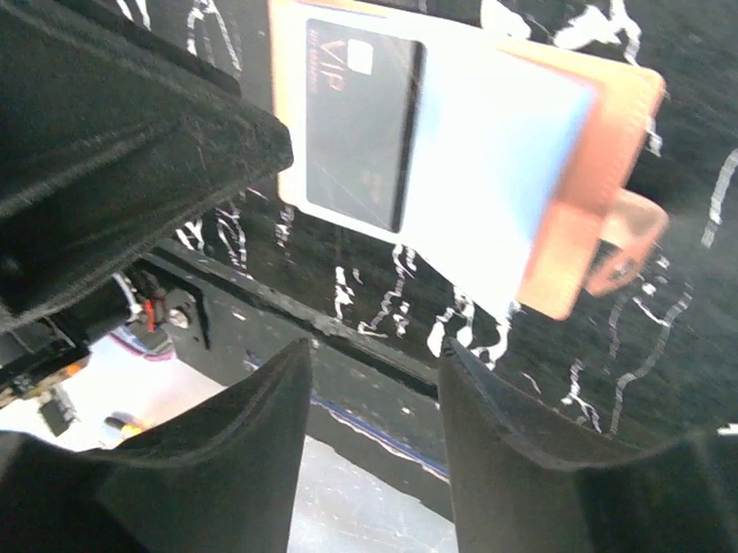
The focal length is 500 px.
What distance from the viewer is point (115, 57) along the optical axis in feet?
0.334

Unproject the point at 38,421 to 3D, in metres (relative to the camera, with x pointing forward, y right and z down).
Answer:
(0.925, -0.610, 0.267)

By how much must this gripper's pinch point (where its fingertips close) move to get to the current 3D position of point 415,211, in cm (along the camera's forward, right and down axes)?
(7.4, 2.0, -5.0)

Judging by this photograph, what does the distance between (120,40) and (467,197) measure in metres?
0.138

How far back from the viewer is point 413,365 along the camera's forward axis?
1.000ft

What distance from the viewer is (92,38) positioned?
0.321 feet

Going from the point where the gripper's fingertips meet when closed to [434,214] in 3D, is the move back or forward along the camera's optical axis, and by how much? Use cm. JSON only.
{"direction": "forward", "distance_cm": 6.9}

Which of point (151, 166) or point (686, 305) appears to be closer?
point (151, 166)

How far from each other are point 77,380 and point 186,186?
2.468ft

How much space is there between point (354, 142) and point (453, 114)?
0.048 meters

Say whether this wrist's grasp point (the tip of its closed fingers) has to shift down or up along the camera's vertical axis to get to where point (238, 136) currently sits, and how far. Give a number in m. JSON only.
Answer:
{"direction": "up", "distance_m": 0.056}

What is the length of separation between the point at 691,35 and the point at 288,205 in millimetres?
202

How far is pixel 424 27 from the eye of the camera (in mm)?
190

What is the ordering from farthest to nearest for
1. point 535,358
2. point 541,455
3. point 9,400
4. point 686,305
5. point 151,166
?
point 9,400
point 535,358
point 686,305
point 151,166
point 541,455

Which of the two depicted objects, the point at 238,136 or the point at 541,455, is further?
the point at 238,136

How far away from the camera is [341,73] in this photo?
8.08 inches

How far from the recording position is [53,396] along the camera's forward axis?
0.894 m

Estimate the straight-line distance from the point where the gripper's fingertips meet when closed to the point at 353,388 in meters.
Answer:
0.216

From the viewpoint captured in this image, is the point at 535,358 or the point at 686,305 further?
the point at 535,358

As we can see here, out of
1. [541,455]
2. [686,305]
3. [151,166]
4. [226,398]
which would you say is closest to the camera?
[541,455]

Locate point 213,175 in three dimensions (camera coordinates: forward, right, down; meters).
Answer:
(0.130, -0.040, -0.026)

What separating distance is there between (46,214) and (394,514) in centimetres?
38.5

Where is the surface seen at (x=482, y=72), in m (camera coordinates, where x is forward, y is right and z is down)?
(0.181, 0.042, -0.075)

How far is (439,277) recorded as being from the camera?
25.4 centimetres

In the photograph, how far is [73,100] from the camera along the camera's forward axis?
103mm

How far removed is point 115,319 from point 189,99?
369mm

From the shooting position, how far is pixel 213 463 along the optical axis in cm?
6.6
